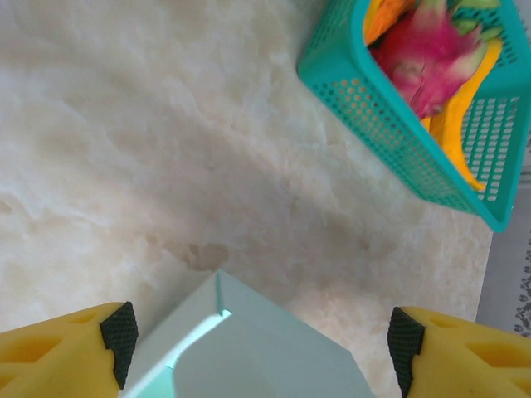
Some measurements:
- quick one: does the basket at (336, 66) have to move left or right to line up with the gripper?
- Left
- so is the pink dragon fruit at (423, 54) more than 0.6 m from the fingertips in a straight line or what?
- No
- In the camera frame, which vertical direction should the end effector take to move away from the basket at (336, 66): up or down?
- Down
